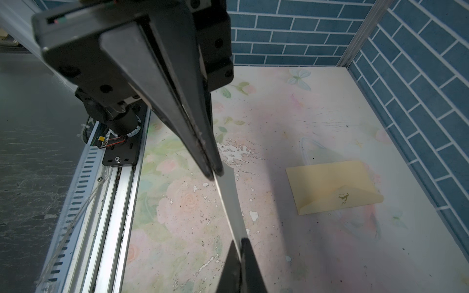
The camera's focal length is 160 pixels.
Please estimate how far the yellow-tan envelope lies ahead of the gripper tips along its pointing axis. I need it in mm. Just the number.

270

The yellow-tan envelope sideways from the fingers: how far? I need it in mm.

238 to the right

